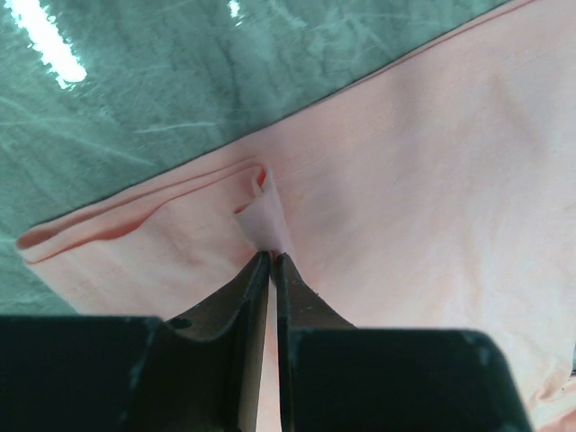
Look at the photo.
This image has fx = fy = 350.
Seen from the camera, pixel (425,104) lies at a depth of 0.16 meters.
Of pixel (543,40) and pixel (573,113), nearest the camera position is pixel (543,40).
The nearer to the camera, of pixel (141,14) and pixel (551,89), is pixel (141,14).
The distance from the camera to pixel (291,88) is 0.14 meters.
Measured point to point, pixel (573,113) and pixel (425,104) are 0.09 meters apart.
